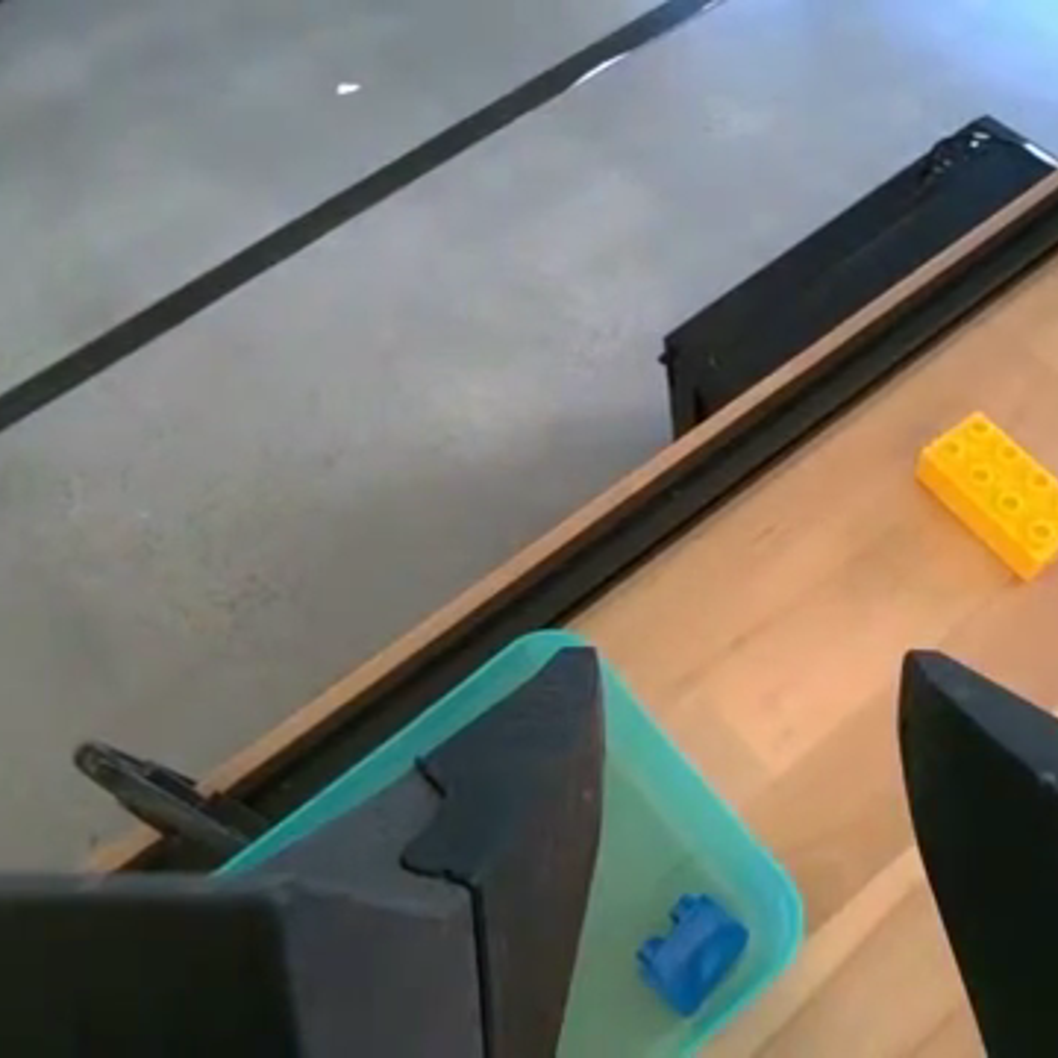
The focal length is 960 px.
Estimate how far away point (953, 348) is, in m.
0.437
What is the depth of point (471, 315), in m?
1.508
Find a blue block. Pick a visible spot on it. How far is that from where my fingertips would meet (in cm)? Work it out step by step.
Where the fingertips would meet: pixel (751, 706), depth: about 11.0 cm
Blue block: pixel (692, 956), depth: about 27.2 cm
Ahead = object depth - fingertip depth = 27.2 - 11.0 = 16.2 cm
Right of the fingertips: about -0.2 cm
Down from the fingertips: about 10.0 cm
Distance = sqrt(ahead^2 + right^2 + down^2) = sqrt(16.2^2 + (-0.2)^2 + 10.0^2) = 19.0 cm
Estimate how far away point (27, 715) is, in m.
1.218
